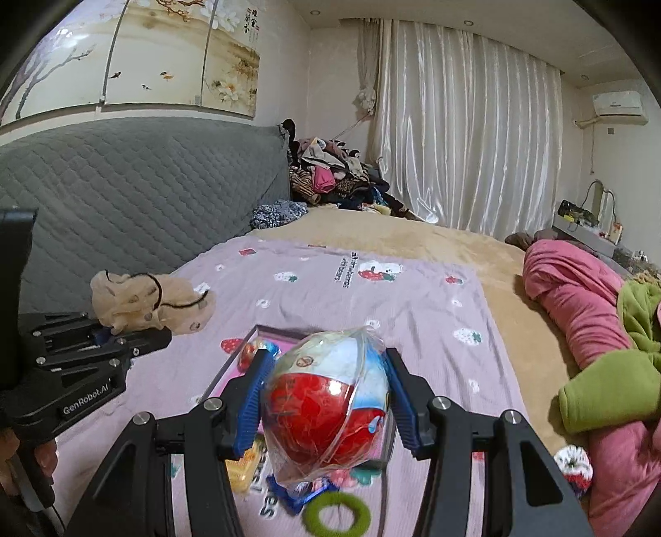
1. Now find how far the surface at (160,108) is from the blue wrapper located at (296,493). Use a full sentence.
The vector from the blue wrapper located at (296,493) to the surface at (160,108) has a length of 54.8 in.
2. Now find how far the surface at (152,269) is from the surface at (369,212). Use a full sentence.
The vector from the surface at (369,212) to the surface at (152,269) has a length of 51.5 in.
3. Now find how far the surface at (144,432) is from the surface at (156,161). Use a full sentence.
The vector from the surface at (156,161) to the surface at (144,432) has a length of 37.9 in.
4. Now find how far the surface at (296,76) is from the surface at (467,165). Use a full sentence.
The vector from the surface at (467,165) to the surface at (296,76) has a length of 75.5 in.
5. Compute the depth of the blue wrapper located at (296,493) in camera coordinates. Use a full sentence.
The blue wrapper located at (296,493) is at a depth of 9.2 in.
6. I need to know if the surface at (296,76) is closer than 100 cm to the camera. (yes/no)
no
